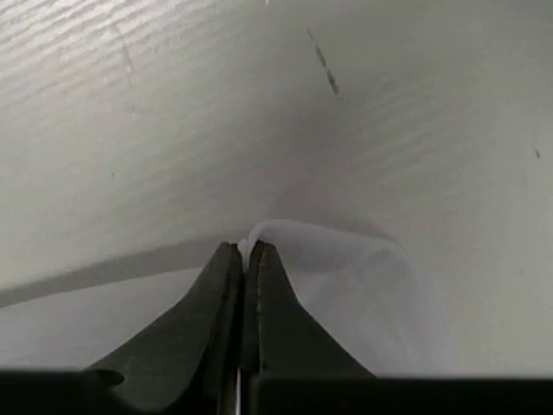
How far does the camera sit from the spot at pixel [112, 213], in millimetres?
Looks like 178 mm.
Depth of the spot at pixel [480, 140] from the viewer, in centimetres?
Estimated at 17.7 cm.
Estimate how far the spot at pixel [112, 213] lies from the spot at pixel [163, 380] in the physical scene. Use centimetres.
It comes to 10.9 cm.
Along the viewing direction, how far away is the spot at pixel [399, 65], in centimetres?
16.9 cm.
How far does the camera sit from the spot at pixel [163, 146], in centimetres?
Approximately 17.3 cm.
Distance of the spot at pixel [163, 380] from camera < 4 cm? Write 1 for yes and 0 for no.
0
